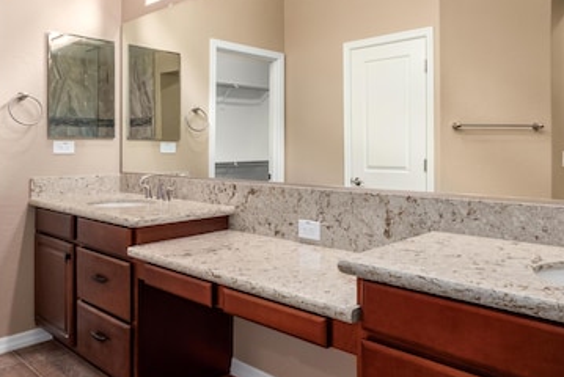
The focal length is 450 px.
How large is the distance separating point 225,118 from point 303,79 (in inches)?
23.6

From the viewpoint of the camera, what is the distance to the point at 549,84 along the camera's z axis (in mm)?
1321

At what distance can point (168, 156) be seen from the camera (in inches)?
113

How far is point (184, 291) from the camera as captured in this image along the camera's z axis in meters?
1.75

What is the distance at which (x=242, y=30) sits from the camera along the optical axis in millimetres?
2280

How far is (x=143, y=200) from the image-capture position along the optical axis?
9.55 feet

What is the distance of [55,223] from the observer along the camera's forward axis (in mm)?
2706

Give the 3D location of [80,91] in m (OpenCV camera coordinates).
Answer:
(-1.33, -0.66, 3.08)

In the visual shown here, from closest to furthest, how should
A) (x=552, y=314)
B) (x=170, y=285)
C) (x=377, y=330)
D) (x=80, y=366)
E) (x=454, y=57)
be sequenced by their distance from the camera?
(x=552, y=314) → (x=377, y=330) → (x=454, y=57) → (x=170, y=285) → (x=80, y=366)

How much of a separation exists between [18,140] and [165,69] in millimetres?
970

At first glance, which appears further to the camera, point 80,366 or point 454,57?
point 80,366

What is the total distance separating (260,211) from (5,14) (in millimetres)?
1990

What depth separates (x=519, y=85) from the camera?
1.38 m

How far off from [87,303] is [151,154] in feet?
3.29

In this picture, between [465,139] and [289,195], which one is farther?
[289,195]

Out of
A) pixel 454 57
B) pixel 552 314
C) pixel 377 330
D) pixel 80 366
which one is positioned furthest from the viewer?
pixel 80 366

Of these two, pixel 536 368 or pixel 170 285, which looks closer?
pixel 536 368

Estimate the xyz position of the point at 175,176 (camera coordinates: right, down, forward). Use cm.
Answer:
(-64, -8, 281)

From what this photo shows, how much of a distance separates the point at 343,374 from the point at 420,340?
0.99 metres

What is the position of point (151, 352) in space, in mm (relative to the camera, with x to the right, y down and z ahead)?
(-573, 722, 2153)

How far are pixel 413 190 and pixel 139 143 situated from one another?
2109 millimetres

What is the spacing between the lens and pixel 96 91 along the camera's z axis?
316cm

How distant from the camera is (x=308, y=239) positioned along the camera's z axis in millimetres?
1964
